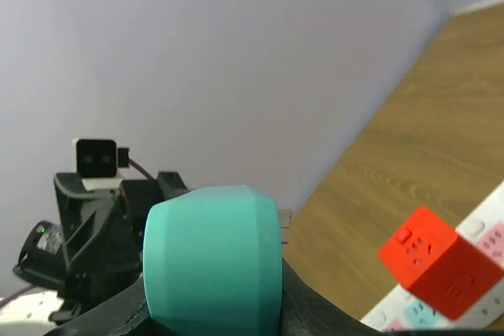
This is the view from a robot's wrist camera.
[request] Is the red cube adaptor's width bigger than 3 centimeters?
[reply] Yes
